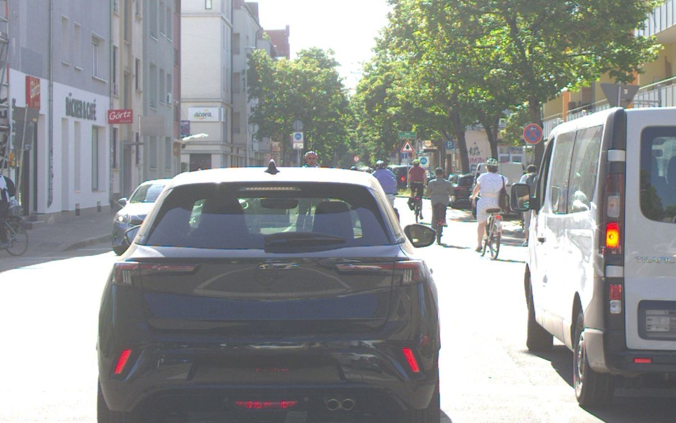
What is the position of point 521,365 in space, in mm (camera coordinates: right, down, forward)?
(1479, 1226, 13558)

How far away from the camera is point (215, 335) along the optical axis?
8.15m

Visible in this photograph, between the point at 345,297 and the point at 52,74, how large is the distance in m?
36.2

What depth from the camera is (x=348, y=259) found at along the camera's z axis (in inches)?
324

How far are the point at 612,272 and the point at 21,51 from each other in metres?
31.6

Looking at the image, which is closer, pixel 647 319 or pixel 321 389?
pixel 321 389

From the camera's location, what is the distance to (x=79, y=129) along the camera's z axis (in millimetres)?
48487

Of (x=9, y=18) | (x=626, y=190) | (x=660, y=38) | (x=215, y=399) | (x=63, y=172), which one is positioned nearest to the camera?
(x=215, y=399)

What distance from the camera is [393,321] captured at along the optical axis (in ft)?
26.9

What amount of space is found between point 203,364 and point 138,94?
5266 centimetres

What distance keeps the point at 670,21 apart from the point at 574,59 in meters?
7.99

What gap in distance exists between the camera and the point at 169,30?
70.3 metres

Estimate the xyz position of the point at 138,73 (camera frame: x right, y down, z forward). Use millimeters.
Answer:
(-7107, -4905, 60157)

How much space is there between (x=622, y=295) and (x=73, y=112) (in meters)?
37.9

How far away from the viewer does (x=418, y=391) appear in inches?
315

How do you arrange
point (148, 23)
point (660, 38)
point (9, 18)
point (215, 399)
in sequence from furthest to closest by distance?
point (148, 23) → point (660, 38) → point (9, 18) → point (215, 399)

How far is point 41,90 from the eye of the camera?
4189cm

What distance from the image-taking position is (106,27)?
52268mm

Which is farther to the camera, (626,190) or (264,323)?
(626,190)

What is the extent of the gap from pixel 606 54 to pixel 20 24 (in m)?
21.0

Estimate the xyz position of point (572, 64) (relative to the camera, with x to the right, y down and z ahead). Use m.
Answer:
(7.08, -4.39, 50.70)

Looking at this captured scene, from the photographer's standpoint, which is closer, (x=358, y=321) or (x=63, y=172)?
(x=358, y=321)

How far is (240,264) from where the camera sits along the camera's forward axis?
322 inches
